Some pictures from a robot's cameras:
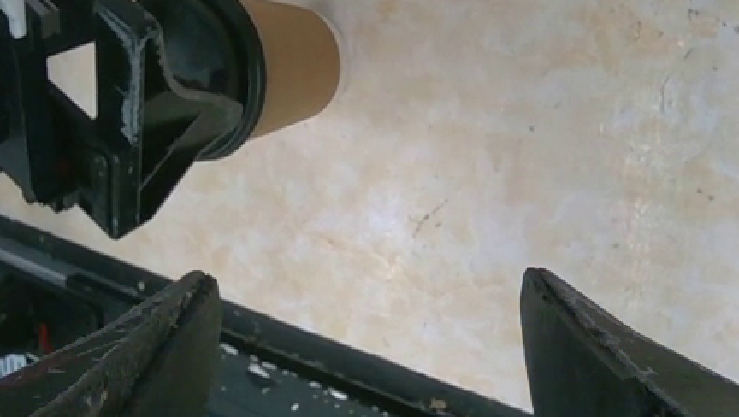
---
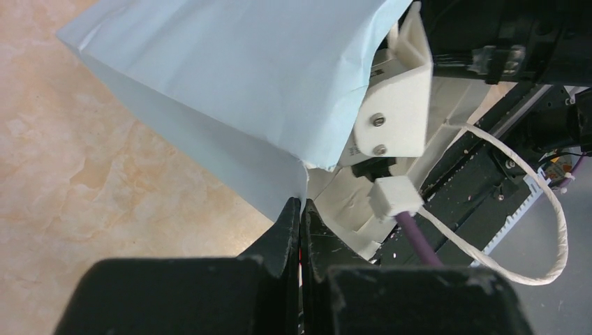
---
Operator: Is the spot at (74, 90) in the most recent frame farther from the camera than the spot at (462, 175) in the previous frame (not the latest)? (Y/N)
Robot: N
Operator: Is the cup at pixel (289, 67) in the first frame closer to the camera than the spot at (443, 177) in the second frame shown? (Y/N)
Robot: Y
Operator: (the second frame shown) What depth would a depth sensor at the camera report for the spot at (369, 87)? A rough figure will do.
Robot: 12 centimetres
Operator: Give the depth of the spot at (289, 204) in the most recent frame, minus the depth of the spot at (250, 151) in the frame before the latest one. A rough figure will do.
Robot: -35 centimetres
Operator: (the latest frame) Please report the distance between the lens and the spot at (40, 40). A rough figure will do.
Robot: 30 centimetres
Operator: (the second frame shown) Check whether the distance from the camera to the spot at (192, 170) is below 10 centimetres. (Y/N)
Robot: N
